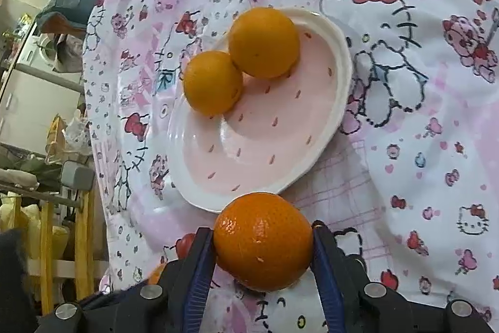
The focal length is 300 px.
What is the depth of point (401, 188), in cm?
15.9
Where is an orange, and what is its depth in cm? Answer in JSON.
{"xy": [263, 238], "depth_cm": 10.5}
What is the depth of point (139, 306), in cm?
7.0
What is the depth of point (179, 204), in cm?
29.5
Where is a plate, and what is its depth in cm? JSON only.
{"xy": [273, 136], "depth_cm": 25.0}
